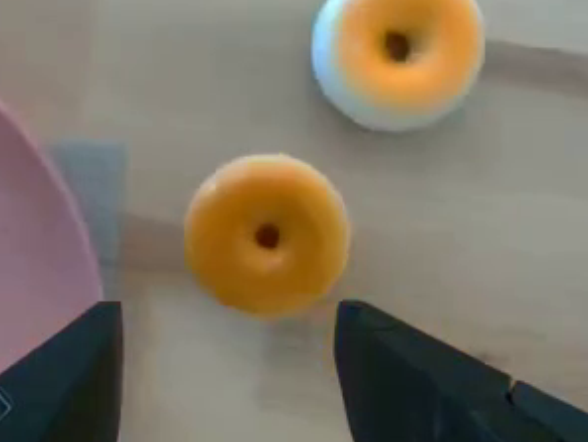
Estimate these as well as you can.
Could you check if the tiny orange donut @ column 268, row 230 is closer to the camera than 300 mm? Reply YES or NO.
YES
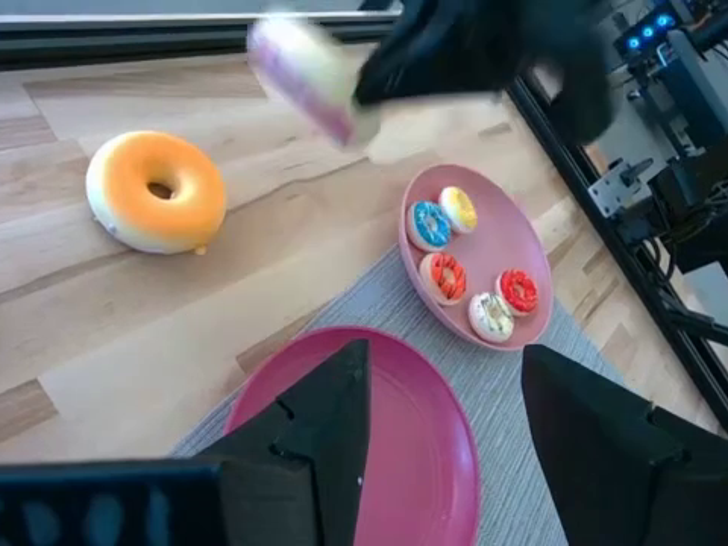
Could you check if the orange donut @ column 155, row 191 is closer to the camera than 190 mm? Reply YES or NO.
NO
